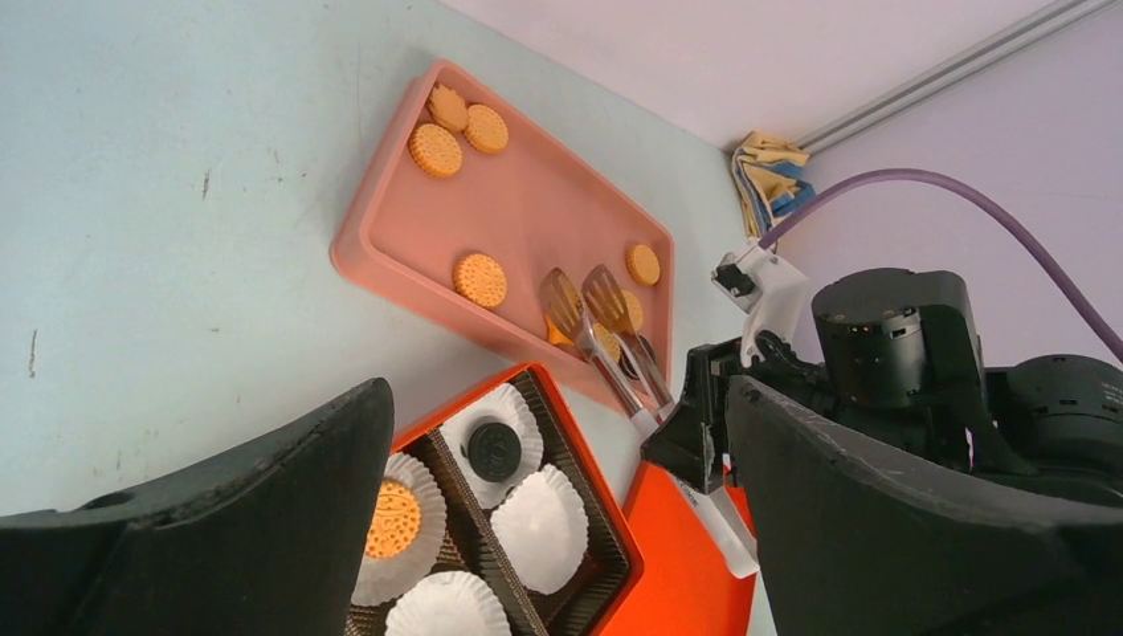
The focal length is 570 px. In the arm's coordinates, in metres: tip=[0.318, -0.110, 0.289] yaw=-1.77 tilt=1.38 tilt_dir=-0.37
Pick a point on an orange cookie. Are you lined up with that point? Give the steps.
Orange cookie: pixel (485, 131)
Where the gripper would land if it went straight down: (256, 498)
Gap right in the picture ~ 0.121 m
Gap up in the picture ~ 0.336 m
Picture right, in the arm's axes = (cos(yaw), sin(yaw)) = (cos(-1.77), sin(-1.77)) = (-0.198, -0.980)
Picture up, in the arm's axes = (-sin(yaw), cos(yaw)) = (0.980, -0.198)
Move = gap right * picture right + gap up * picture up = 0.121 * (-0.198, -0.980) + 0.336 * (0.980, -0.198) = (0.305, -0.185) m
Target = tip + move = (0.318, -0.110) + (0.305, -0.185) = (0.623, -0.295) m
Distance to move = sqrt(0.305**2 + (-0.185)**2) = 0.357 m
Lined up (within 0.02 m)? 0.357 >= 0.02, so no
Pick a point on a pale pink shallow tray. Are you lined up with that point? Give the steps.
Pale pink shallow tray: pixel (527, 208)
Where the gripper would land if it went straight down: (256, 498)
Gap right in the picture ~ 0.183 m
Gap up in the picture ~ 0.286 m
Picture right, in the arm's axes = (cos(yaw), sin(yaw)) = (cos(-1.77), sin(-1.77)) = (-0.198, -0.980)
Picture up, in the arm's axes = (-sin(yaw), cos(yaw)) = (0.980, -0.198)
Move = gap right * picture right + gap up * picture up = 0.183 * (-0.198, -0.980) + 0.286 * (0.980, -0.198) = (0.244, -0.236) m
Target = tip + move = (0.318, -0.110) + (0.244, -0.236) = (0.562, -0.346) m
Distance to move = sqrt(0.244**2 + (-0.236)**2) = 0.339 m
Lined up (within 0.02 m)? 0.339 >= 0.02, so no
